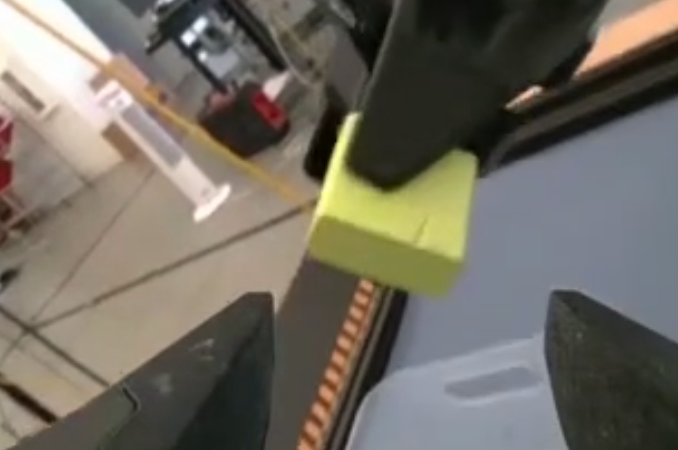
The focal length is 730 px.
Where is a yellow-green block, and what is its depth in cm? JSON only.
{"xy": [389, 235], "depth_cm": 13.6}
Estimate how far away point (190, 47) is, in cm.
422.2
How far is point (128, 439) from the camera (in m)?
0.064
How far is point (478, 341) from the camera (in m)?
0.496
